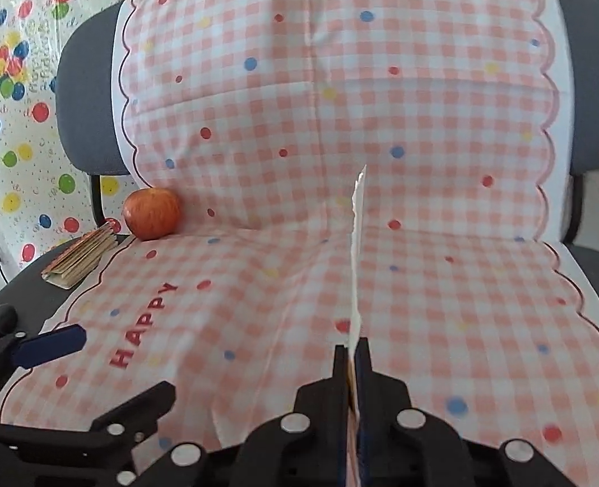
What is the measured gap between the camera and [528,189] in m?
0.347

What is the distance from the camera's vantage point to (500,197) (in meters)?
0.363

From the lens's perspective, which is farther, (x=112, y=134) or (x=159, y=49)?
(x=112, y=134)

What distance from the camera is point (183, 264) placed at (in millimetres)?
367

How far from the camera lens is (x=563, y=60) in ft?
0.884

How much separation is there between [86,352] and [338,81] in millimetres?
365

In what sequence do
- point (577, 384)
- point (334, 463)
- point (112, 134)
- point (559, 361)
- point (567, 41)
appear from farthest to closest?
1. point (112, 134)
2. point (567, 41)
3. point (559, 361)
4. point (577, 384)
5. point (334, 463)

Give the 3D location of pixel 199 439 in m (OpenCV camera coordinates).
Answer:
(-0.067, 0.120, 0.186)

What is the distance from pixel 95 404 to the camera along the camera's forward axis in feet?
0.688

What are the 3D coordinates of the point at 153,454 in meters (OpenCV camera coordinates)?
(-0.097, 0.128, 0.173)

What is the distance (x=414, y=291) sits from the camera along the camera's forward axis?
0.957 ft

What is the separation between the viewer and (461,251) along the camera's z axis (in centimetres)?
34.3

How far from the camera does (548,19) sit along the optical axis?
0.854ft

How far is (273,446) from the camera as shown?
61 mm

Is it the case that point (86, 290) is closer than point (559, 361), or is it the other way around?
point (559, 361)

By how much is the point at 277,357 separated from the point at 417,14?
1.206ft

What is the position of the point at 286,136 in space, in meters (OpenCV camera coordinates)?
(-0.017, -0.120, 0.375)

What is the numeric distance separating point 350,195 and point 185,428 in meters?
0.314

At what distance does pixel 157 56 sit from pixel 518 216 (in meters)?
0.497

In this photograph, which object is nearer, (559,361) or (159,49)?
(559,361)

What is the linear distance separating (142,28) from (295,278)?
39.4cm

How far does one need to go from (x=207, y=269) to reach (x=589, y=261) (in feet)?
1.411

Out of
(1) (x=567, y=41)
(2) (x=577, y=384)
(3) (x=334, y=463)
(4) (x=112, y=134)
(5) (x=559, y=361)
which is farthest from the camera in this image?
(4) (x=112, y=134)
